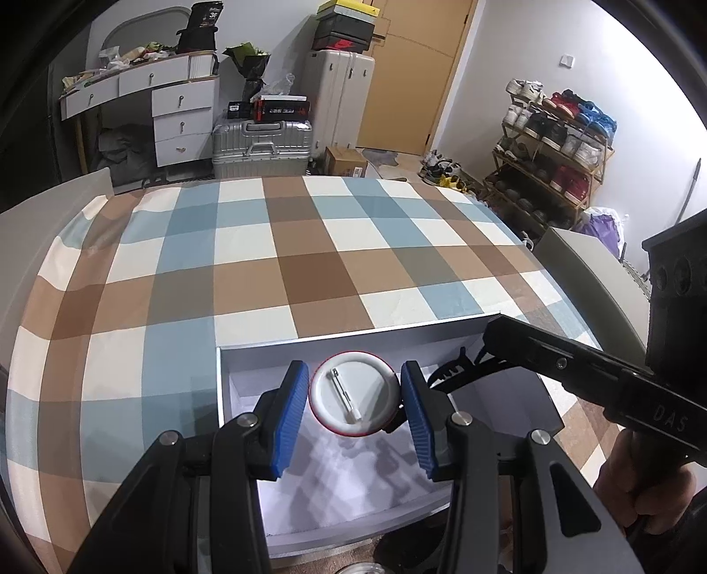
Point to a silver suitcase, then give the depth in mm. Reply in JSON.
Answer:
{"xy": [260, 144], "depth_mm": 1045}

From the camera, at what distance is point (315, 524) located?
0.12 metres

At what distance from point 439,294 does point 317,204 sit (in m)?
0.20

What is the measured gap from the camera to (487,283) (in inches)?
12.05

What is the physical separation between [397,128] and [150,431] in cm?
238.2

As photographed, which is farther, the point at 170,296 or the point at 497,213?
the point at 497,213

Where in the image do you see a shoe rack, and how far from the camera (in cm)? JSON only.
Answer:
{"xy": [552, 150], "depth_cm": 103.0}

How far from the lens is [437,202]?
0.43 m

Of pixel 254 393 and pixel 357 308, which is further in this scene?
pixel 357 308

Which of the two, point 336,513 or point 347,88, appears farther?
point 347,88

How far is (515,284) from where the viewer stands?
1.049 ft

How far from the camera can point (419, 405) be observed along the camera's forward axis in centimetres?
8.7

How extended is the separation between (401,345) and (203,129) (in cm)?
152.1

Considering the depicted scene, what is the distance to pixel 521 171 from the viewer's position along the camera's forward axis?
119.4cm

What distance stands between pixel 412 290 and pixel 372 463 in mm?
169

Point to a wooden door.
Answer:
(423, 66)

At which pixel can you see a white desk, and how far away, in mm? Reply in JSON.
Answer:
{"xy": [176, 111], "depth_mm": 893}

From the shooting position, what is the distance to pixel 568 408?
7.93 inches

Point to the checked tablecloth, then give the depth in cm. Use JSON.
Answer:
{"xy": [283, 265], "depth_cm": 25.4}

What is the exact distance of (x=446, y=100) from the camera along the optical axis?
69.01 inches

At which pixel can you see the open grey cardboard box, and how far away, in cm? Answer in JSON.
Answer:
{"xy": [353, 341], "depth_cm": 14.3}

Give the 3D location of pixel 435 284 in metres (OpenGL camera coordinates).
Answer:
(0.087, 0.019, -0.282)

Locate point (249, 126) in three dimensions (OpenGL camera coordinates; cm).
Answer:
(-46.7, 78.1, -96.3)
